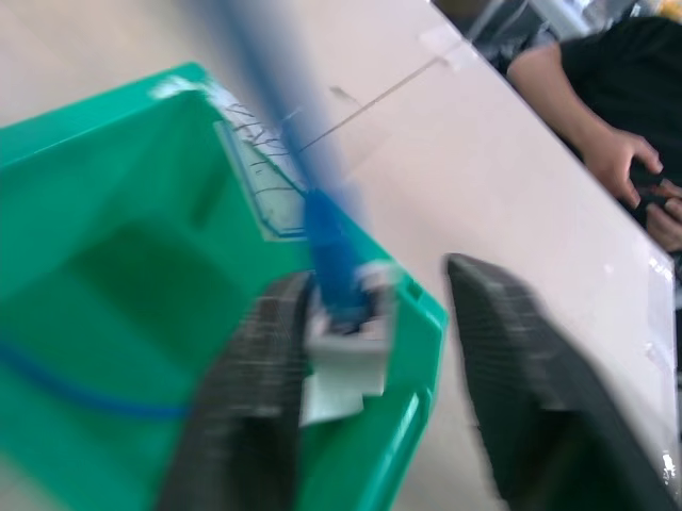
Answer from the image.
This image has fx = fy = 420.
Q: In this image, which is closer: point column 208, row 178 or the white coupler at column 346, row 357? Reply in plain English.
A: That would be the white coupler at column 346, row 357.
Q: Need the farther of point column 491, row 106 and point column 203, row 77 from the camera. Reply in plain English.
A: Point column 491, row 106 lies farther out.
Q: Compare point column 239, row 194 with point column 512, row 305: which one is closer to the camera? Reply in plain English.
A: Point column 512, row 305, I think.
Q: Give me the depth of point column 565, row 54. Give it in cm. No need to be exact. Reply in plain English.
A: I'd say 89 cm.
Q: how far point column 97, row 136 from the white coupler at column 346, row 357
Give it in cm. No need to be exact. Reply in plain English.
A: 12 cm or so.
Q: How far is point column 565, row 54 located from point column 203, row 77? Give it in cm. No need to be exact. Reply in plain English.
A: ~95 cm
